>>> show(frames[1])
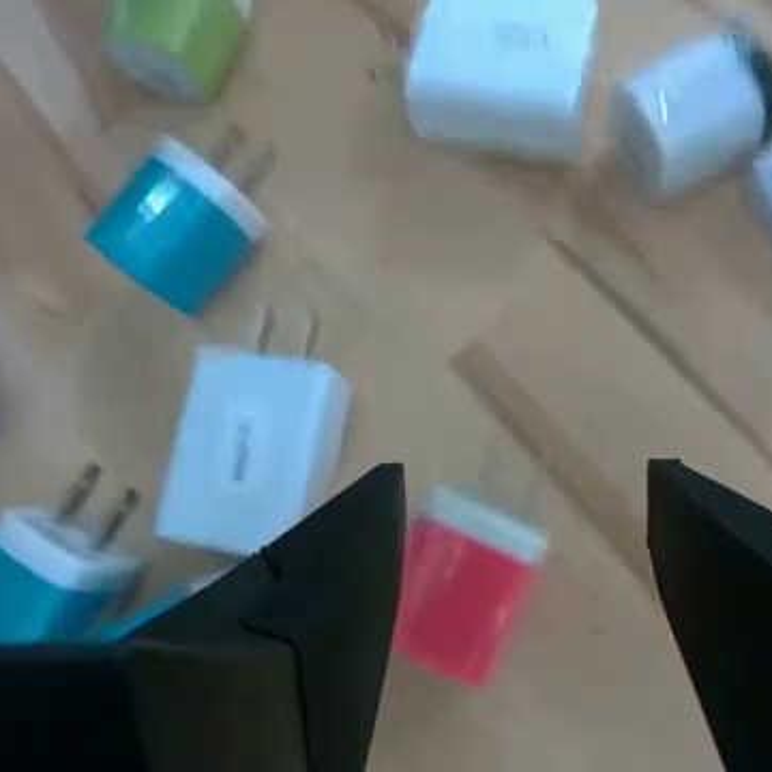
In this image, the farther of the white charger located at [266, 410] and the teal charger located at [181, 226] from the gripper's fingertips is the teal charger.
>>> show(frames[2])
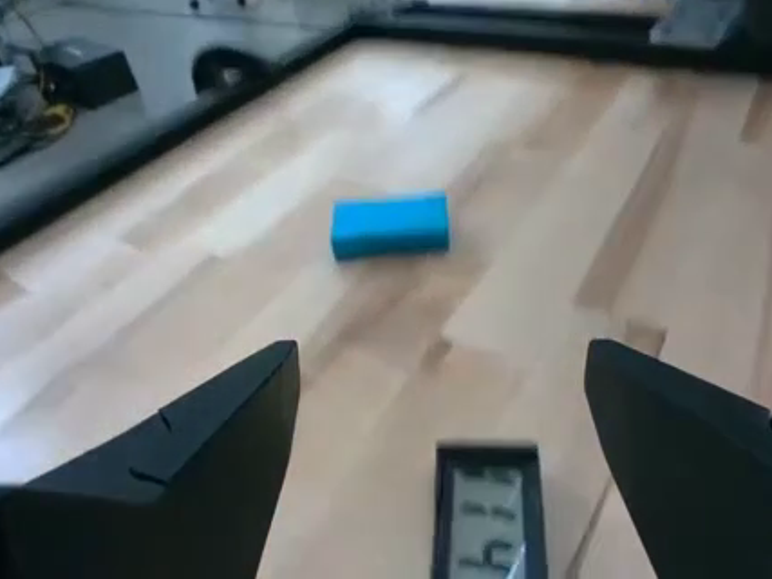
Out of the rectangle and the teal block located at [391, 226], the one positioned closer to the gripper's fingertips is the rectangle.
